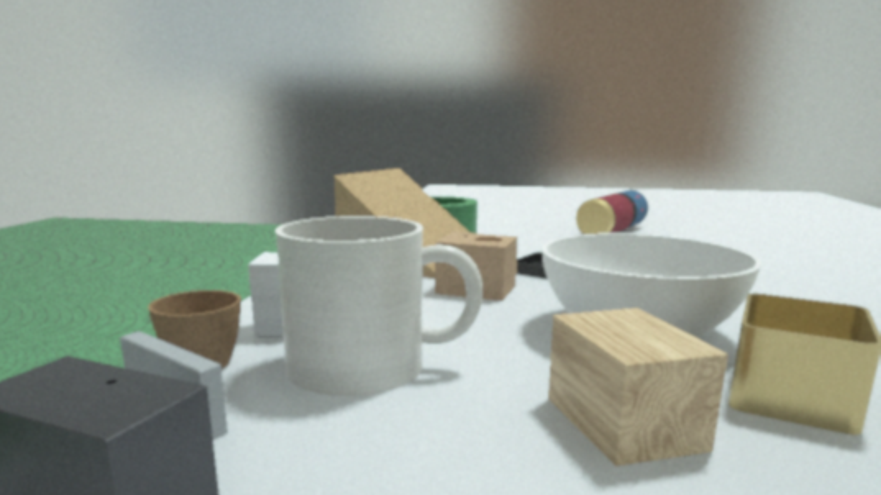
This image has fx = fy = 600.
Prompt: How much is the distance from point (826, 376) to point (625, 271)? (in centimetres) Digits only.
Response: 20.9

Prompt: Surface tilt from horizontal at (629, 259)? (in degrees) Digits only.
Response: 69

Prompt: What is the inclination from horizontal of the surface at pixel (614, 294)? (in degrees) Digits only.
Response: 75

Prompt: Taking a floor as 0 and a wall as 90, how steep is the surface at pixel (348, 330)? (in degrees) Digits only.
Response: 90

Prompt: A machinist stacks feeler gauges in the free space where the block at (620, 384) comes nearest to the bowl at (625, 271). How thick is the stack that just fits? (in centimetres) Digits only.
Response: 3.6

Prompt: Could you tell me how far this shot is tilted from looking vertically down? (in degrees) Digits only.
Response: 78

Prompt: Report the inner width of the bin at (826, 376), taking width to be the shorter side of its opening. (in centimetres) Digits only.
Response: 5.7

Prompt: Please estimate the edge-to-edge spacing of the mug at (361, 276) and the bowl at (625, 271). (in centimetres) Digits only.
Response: 6.8

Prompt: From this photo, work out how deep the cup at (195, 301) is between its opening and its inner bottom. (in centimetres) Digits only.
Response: 3.6

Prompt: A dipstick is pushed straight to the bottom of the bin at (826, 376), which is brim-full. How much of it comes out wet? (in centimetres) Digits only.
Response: 4.6

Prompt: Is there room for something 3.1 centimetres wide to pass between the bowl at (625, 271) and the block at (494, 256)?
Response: Yes.

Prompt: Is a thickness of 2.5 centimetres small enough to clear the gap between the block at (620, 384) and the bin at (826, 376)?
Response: Yes.

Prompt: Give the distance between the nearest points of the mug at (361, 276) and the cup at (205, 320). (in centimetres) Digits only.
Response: 2.8

